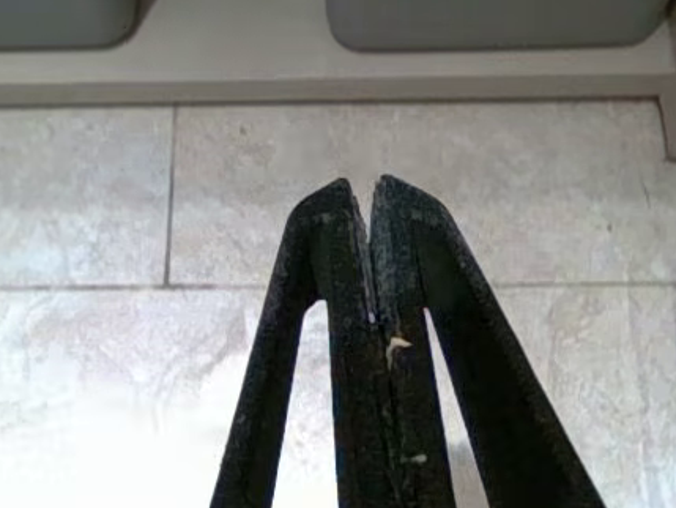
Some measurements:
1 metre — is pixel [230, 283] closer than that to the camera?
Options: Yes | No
Yes
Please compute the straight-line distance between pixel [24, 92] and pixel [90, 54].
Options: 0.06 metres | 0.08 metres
0.06 metres
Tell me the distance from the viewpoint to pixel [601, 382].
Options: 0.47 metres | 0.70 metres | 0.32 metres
0.70 metres
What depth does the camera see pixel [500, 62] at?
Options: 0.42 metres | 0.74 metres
0.74 metres
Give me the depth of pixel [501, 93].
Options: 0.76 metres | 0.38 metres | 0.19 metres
0.76 metres
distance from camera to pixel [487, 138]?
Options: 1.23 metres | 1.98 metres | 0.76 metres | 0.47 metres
0.76 metres
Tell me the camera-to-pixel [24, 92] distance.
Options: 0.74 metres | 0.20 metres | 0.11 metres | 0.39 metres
0.74 metres
